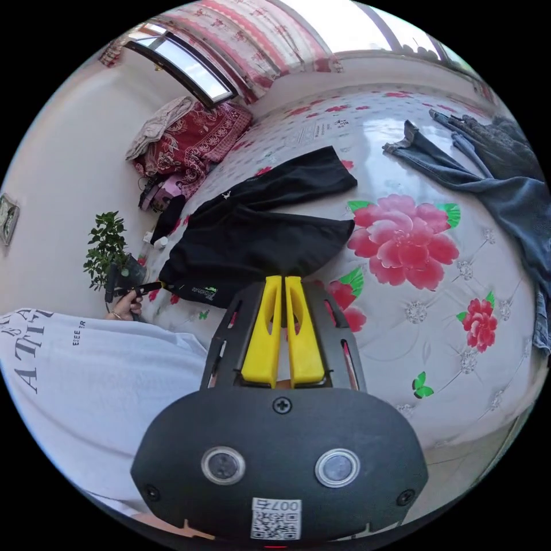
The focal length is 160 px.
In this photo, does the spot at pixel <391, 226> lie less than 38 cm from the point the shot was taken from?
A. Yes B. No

A.

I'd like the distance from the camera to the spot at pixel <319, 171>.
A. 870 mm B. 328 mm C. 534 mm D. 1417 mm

B.

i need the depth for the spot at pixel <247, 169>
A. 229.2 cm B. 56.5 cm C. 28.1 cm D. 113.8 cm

B.

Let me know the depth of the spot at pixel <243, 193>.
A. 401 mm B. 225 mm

A.

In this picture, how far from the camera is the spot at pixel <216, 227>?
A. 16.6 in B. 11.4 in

A.

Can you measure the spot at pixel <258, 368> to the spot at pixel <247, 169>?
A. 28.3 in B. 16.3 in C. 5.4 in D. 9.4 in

A.

